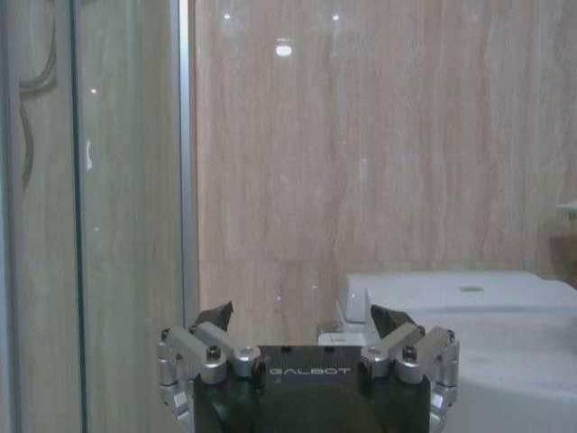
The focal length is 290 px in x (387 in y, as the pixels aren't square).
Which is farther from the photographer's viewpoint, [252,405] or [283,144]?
[283,144]

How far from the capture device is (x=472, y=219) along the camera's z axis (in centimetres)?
74.0

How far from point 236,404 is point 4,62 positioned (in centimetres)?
97.1

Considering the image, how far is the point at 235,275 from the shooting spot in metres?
0.737

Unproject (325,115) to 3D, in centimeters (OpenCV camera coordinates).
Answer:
(8.9, -21.0, 75.3)

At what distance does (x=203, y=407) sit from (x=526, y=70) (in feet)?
3.162

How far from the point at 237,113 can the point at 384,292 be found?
1.602 feet

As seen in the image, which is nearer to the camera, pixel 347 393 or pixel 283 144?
pixel 347 393

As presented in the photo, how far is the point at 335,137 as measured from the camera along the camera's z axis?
752 millimetres

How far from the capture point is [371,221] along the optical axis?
74.6 centimetres

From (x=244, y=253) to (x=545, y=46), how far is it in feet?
2.851

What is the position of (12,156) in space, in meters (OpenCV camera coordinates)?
(-0.716, -0.133, 0.747)

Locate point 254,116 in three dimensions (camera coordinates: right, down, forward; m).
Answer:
(-0.094, -0.208, 0.750)

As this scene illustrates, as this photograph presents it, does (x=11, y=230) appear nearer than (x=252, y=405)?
No

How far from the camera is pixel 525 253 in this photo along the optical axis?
0.731 metres

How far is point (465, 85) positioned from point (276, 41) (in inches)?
19.61

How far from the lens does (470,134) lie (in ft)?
2.447

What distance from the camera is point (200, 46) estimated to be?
75.1 centimetres

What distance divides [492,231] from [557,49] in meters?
0.390

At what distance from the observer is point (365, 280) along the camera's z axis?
0.604 meters

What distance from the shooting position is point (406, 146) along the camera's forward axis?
2.463 ft
